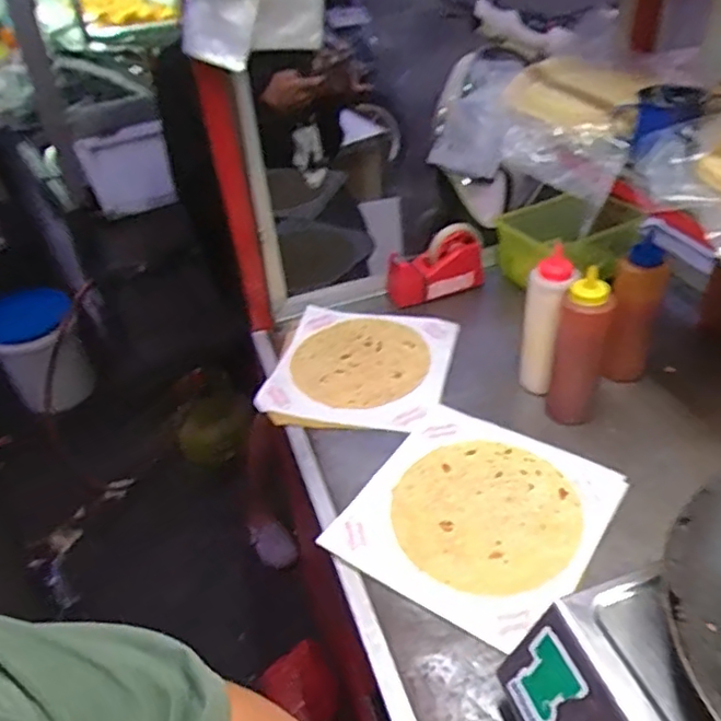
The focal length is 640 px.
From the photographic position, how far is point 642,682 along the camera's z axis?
450 mm

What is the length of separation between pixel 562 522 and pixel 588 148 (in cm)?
44.6

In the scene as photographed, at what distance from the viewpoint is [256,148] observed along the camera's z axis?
914mm

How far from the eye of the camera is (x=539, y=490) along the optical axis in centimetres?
73.5

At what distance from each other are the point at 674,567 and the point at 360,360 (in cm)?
57.0

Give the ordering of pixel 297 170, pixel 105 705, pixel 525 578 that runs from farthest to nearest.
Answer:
1. pixel 297 170
2. pixel 525 578
3. pixel 105 705

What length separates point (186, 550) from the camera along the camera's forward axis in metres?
2.026

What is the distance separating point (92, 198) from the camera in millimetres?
1771

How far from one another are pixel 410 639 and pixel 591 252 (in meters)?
0.689

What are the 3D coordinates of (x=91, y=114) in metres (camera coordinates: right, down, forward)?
(-0.688, -0.629, 1.632)

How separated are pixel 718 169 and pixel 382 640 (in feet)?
1.845

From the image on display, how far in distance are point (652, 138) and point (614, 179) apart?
62 millimetres

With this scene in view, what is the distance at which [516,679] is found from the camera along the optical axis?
0.520m

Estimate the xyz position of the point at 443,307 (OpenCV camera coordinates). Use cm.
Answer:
(14.4, -9.1, 110.4)

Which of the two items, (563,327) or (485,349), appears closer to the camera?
(563,327)

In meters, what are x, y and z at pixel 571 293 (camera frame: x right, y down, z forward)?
(0.243, -0.077, 0.734)

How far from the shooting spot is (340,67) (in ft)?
4.149

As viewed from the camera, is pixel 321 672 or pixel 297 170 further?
pixel 297 170

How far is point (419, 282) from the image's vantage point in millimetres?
1081

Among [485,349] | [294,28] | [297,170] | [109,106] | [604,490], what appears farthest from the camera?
[109,106]

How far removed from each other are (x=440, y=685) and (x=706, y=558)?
26.0 cm

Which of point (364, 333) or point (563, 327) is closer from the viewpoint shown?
point (563, 327)

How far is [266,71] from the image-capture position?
114.3cm
